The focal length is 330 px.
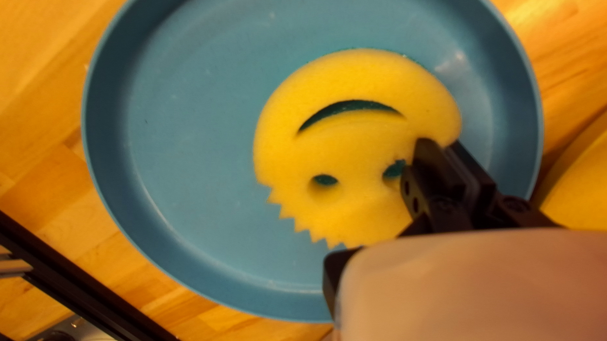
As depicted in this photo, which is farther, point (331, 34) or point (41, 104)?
point (41, 104)

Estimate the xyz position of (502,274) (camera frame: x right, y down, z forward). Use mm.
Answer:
(41, 22, 68)

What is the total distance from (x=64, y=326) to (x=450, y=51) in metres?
0.382

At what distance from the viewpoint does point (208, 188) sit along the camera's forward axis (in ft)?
0.728

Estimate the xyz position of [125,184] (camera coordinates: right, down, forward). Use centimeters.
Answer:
(-11.2, 1.1, 21.6)

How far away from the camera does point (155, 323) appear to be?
307 millimetres

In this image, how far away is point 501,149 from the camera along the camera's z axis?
190mm

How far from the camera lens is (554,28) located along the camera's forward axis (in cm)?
16.3

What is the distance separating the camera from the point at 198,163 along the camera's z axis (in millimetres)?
212

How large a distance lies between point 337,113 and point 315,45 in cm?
4.3

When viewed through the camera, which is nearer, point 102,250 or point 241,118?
point 241,118

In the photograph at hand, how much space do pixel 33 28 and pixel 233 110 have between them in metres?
0.114

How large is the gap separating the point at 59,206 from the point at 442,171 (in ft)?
0.844

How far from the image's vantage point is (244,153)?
20.7 centimetres

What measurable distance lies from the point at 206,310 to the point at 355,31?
25.6 centimetres

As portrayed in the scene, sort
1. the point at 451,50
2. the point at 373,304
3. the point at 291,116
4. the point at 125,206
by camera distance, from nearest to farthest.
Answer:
1. the point at 373,304
2. the point at 291,116
3. the point at 451,50
4. the point at 125,206

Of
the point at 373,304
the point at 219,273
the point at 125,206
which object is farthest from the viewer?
the point at 219,273

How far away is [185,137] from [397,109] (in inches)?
5.00

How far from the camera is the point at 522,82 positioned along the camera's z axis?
0.519 ft

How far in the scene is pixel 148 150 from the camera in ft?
0.688

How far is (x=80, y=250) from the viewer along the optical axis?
266 mm

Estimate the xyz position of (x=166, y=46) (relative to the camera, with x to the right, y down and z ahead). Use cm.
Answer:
(-7.1, -6.4, 17.7)

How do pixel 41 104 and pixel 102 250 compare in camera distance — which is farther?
pixel 102 250
